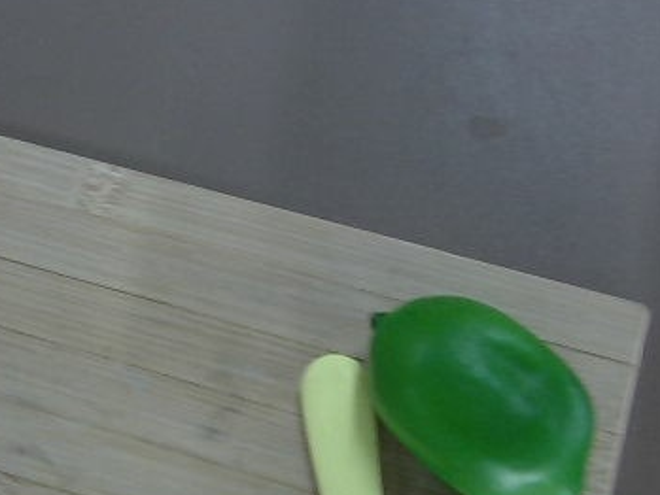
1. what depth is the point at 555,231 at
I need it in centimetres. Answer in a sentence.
The point at 555,231 appears at a camera distance of 30 centimeters.
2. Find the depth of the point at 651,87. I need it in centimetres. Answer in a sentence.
From the look of it, the point at 651,87 is 31 centimeters from the camera.
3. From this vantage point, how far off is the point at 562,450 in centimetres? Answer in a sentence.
From the lens, the point at 562,450 is about 24 centimeters away.
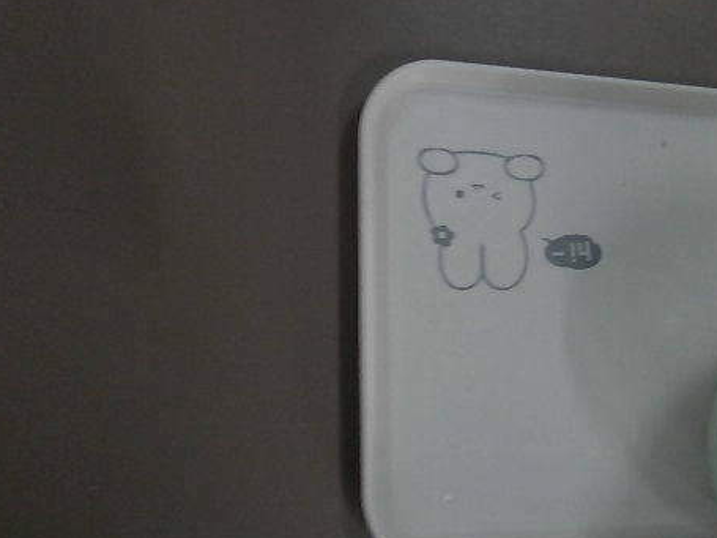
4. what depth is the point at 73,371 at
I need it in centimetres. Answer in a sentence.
The point at 73,371 appears at a camera distance of 29 centimeters.
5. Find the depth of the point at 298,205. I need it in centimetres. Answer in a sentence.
From the look of it, the point at 298,205 is 31 centimeters from the camera.
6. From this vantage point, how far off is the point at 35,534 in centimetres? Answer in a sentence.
From the lens, the point at 35,534 is about 29 centimeters away.
